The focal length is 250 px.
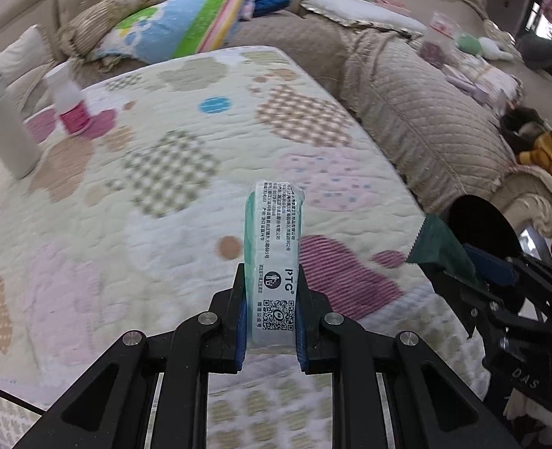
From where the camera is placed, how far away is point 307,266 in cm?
20.0

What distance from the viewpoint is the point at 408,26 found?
3.021ft

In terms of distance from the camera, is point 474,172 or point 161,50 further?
point 161,50

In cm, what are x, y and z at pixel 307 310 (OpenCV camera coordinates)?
(1.2, 3.1, 8.6)

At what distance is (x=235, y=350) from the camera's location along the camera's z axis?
7.1cm

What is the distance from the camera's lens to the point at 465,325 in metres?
0.107

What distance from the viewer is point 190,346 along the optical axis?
66mm

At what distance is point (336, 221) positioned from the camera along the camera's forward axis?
0.738ft

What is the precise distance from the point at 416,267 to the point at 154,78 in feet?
1.513

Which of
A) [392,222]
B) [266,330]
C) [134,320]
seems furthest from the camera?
[392,222]

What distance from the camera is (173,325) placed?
16.6 cm

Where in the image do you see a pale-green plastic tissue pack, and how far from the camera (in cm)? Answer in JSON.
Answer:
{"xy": [275, 256], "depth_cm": 9.6}

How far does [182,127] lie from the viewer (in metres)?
0.269

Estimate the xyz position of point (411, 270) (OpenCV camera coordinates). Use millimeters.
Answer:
(127, 44, 206)

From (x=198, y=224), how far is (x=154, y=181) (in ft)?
0.238

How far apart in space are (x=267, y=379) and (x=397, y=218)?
193 millimetres

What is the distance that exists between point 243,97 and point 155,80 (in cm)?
16.7

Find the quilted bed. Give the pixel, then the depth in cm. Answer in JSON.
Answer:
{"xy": [112, 208], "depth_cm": 20.8}

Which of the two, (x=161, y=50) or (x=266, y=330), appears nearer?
(x=266, y=330)
